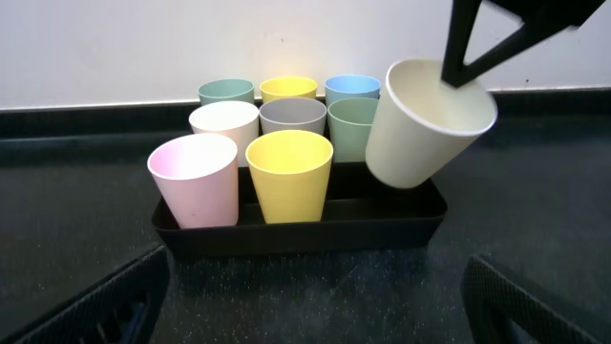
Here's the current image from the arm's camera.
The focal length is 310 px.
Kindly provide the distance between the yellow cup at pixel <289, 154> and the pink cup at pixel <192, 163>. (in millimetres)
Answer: Roughly 92 millimetres in a straight line.
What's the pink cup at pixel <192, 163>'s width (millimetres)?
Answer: Somewhere near 66 millimetres.
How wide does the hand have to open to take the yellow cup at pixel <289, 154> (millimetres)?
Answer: About 63 millimetres.
